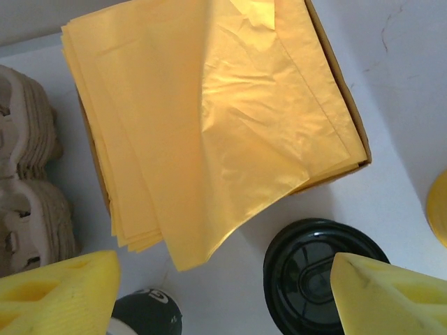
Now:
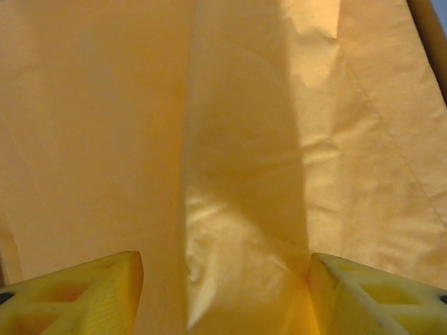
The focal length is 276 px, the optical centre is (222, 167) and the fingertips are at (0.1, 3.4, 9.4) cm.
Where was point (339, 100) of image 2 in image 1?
[275, 59]
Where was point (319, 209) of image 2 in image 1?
[266, 107]
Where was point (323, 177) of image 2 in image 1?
[267, 92]
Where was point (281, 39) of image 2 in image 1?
[243, 27]
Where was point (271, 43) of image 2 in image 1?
[239, 29]
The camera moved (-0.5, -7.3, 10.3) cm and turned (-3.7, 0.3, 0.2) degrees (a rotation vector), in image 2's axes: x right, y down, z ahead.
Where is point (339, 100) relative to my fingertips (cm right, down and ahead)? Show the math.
Same point in image 1: (275, 59)
Lens distortion: small
With the camera's turn undone = (275, 59) rotated by (3.7, -0.3, -0.2) degrees = (275, 38)
Parallax in x = 275 − 339 = -64 px
Pixels from centre = 275 − 222 = 53 px
Depth = (focal length × move right − pixels from centre × move ahead) ÷ parallax = (276 × (-0.5) − 53 × 10.3) ÷ (-64) = (-138 − 545.9) ÷ (-64) = -683.9 ÷ (-64) = 10.7 cm
Right of the camera = (x − centre x) × depth ÷ focal length = (339 − 222) × 10.7 ÷ 276 = 4.5 cm
Down from the camera = (y − centre y) × depth ÷ focal length = (100 − 167) × 10.7 ÷ 276 = -2.6 cm
From the fingertips = (right, down, depth) − fingertips = (4.5, -2.6, 10.7) − (0.1, 3.4, 9.4) = (4.4, -6.0, 1.3) cm
Is that point where the fingertips would close? no
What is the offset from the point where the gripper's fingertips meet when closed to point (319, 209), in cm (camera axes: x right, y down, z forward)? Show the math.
Same point in image 1: (266, 107)
Lens distortion: small
With the camera's turn undone = (266, 107) rotated by (3.7, -0.3, -0.2) degrees = (265, 88)
Parallax in y = 88 − 209 = -121 px
Pixels from centre = 88 − 167 = -79 px
Depth = (focal length × move down − pixels from centre × move ahead) ÷ parallax = (276 × (-7.3) − (-79) × 10.3) ÷ (-121) = (-2014.8 − (-813.7)) ÷ (-121) = -1201.1 ÷ (-121) = 9.9 cm
Right of the camera = (x − centre x) × depth ÷ focal length = (319 − 222) × 9.9 ÷ 276 = 3.5 cm
Down from the camera = (y − centre y) × depth ÷ focal length = (209 − 167) × 9.9 ÷ 276 = 1.5 cm
From the fingertips = (right, down, depth) − fingertips = (3.5, 1.5, 9.9) − (0.1, 3.4, 9.4) = (3.4, -1.9, 0.5) cm
Is that point where the fingertips would close? maybe
